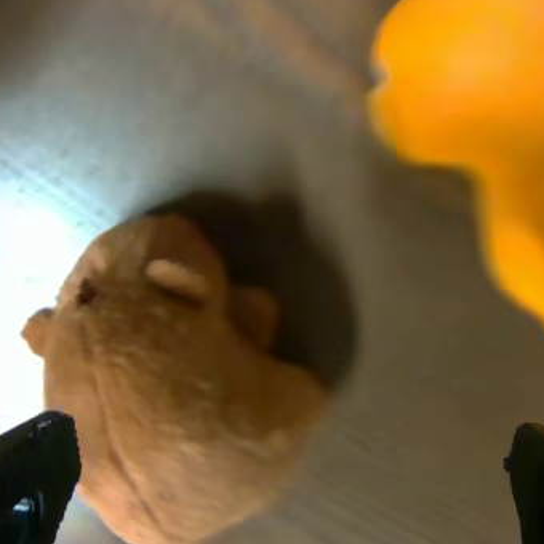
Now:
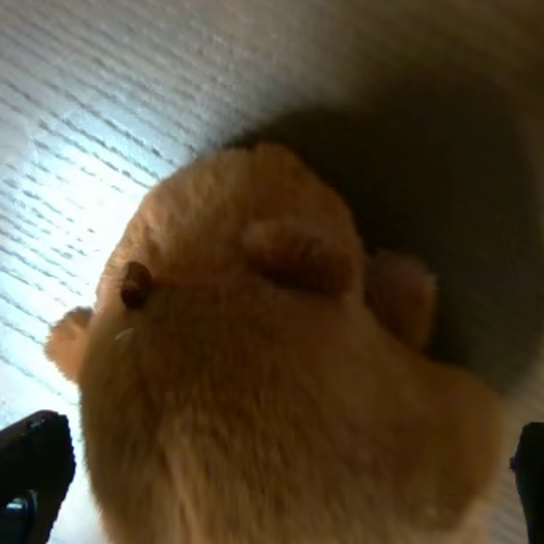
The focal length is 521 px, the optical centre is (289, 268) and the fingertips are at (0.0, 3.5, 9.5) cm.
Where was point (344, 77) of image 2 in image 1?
[230, 174]
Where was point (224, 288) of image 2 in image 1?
[134, 297]
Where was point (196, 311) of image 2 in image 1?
[118, 309]
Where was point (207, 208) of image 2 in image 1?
[128, 250]
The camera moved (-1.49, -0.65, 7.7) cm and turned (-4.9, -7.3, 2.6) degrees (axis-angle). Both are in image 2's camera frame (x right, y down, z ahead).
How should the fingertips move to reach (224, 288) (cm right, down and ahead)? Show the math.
Match in image 1: (134, 297)
Lens distortion: small
Without the rotation = (134, 297) rotated by (4.9, 7.3, -2.6) degrees = (205, 257)
Shift in y = 257 - 288 = -31 px
Pixels from centre = 257 - 268 = -11 px
Depth = (focal length * move down - pixels from centre * move ahead) / shift = (521 * (-0.65) - (-11) * 7.7) / (-31) = (-338.65 - (-84.7)) / (-31) = -253.95 / (-31) = 8.2 cm
Right of the camera = (x - centre x) * depth / focal length = (224 - 289) * 8.2 / 521 = -1.0 cm
Down from the camera = (y - centre y) * depth / focal length = (288 - 268) * 8.2 / 521 = 0.3 cm
Offset = (right, down, depth) - fingertips = (-1.0, 0.3, 8.2) - (0.0, 3.5, 9.5) = (-1.0, -3.2, -1.3) cm
Would closing now pinch that exact spot? no
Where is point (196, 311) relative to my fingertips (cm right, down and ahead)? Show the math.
Match in image 1: (118, 309)
Lens distortion: small
Without the rotation = (118, 309) rotated by (4.9, 7.3, -2.6) degrees = (190, 270)
Shift in y = 270 - 311 = -41 px
Pixels from centre = 270 - 268 = 2 px
Depth = (focal length * move down - pixels from centre * move ahead) / shift = (521 * (-0.65) - 2 * 7.7) / (-41) = (-338.65 - 15.4) / (-41) = -354.05 / (-41) = 8.6 cm
Right of the camera = (x - centre x) * depth / focal length = (196 - 289) * 8.6 / 521 = -1.5 cm
Down from the camera = (y - centre y) * depth / focal length = (311 - 268) * 8.6 / 521 = 0.7 cm
Offset = (right, down, depth) - fingertips = (-1.5, 0.7, 8.6) - (0.0, 3.5, 9.5) = (-1.5, -2.8, -0.9) cm
Would closing now pinch that exact spot? no
